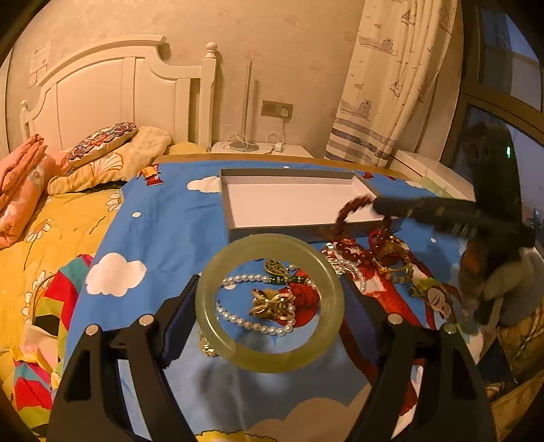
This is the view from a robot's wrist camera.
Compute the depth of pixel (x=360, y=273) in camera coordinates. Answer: 0.229 m
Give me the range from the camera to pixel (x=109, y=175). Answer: 0.604 m
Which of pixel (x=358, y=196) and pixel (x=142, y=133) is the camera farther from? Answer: pixel (x=142, y=133)
